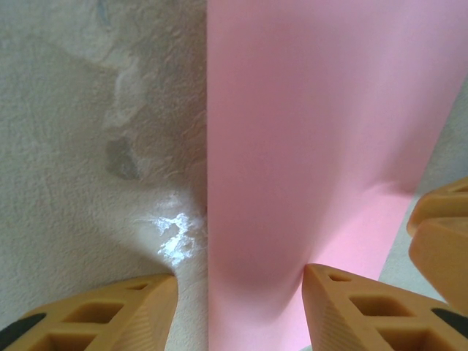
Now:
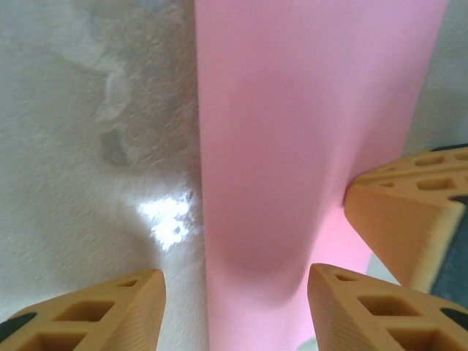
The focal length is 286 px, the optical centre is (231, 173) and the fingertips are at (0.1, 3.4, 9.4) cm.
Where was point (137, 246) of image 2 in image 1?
[144, 264]
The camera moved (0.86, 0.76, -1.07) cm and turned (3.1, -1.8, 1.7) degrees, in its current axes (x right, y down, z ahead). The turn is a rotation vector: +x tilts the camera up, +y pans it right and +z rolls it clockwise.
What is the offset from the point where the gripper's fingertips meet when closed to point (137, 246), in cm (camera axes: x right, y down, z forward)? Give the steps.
Same point in image 1: (144, 264)
Lens distortion: small
Without the rotation = (144, 264) rotated by (-3.1, 1.8, -1.7) degrees = (155, 283)
Parallax in y = 283 - 246 = 37 px
Pixels from centre = 283 - 173 = 110 px
Depth = (focal length * move down - pixels from centre * move ahead) / parallax = (286 * 0.76 - 110 * (-1.07)) / 37 = (217.36 - (-117.7)) / 37 = 335.06 / 37 = 9.1 cm
Right of the camera = (x - centre x) * depth / focal length = (137 - 231) * 9.1 / 286 = -3.0 cm
Down from the camera = (y - centre y) * depth / focal length = (246 - 173) * 9.1 / 286 = 2.3 cm
Offset = (right, down, depth) - fingertips = (-3.0, 2.3, 9.1) - (0.1, 3.4, 9.4) = (-3.1, -1.1, -0.3) cm
Between the fingers? maybe
